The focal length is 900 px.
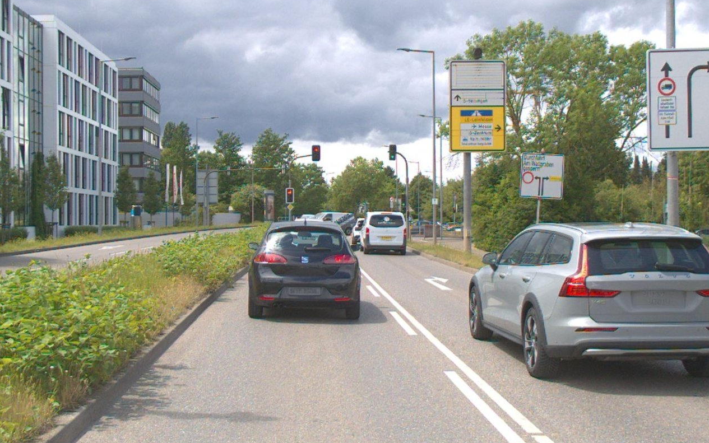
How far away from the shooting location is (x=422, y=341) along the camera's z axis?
11533 millimetres

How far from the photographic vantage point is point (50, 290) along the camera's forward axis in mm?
8467

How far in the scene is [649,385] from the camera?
334 inches

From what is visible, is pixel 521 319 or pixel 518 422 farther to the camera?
pixel 521 319

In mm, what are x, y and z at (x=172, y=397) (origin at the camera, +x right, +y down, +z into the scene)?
(-1547, 1431, 7653)

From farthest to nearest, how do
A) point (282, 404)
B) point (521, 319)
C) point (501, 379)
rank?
point (521, 319) > point (501, 379) > point (282, 404)

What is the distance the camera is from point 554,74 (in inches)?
2261

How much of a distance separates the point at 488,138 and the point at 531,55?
17.2 m

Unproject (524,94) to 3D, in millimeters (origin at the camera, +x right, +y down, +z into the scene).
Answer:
(9507, -6772, 50961)

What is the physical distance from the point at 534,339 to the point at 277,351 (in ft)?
9.90

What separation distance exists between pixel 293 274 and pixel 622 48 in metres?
44.3

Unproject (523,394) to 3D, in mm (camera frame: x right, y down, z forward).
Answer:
(1490, 1459, 8087)

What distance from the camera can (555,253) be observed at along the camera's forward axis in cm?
907

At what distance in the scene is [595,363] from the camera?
9.78 m

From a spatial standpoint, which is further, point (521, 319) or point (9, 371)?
point (521, 319)

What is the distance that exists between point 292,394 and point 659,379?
3602 mm

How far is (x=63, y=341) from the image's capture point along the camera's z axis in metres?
6.57

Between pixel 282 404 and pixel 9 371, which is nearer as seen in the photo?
pixel 9 371

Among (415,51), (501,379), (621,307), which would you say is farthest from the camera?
(415,51)

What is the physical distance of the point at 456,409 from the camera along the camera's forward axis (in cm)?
743

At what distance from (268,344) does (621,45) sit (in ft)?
161

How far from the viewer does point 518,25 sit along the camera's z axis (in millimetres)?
54227

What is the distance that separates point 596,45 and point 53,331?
5468 centimetres
